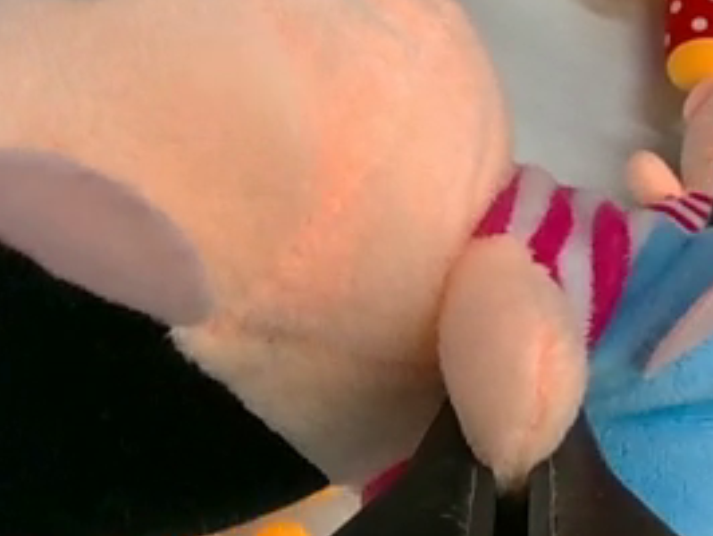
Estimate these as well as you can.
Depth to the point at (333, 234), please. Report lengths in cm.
12.3

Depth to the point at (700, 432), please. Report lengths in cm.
14.4

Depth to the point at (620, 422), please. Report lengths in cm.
14.4

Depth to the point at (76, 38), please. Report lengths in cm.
11.9

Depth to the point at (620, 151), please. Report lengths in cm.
60.6

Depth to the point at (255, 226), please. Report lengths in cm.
12.0

